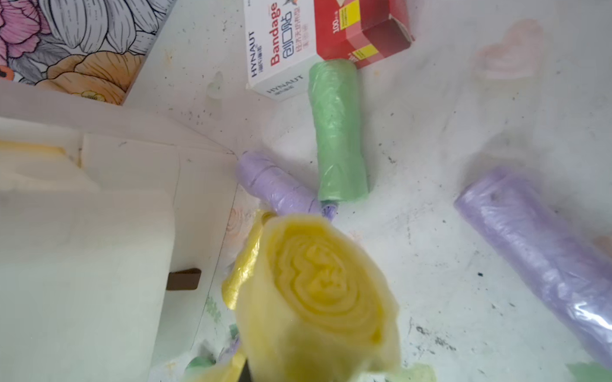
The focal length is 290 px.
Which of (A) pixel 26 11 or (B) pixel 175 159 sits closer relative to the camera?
(B) pixel 175 159

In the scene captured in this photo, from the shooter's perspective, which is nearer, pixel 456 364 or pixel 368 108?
pixel 456 364

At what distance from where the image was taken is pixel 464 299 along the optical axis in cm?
20.3

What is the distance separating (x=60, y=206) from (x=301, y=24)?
0.198 m

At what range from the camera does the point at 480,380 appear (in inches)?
7.77

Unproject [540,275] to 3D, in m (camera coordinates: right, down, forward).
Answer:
(0.119, 0.040, 0.159)

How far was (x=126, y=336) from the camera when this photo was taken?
0.462ft

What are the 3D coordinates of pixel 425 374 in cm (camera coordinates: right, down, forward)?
(8.4, 12.2, 21.5)

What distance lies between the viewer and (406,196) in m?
0.224

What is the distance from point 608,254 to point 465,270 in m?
0.068

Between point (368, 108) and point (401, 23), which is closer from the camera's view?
point (401, 23)

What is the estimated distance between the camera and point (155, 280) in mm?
146

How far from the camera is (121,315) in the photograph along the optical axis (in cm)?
13.6

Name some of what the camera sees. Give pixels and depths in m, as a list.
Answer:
- lilac roll (567,267): 0.152 m

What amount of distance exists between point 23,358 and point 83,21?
0.488 metres

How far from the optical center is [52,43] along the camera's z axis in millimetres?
416

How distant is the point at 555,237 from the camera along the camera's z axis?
0.511 feet

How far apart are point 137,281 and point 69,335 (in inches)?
1.25
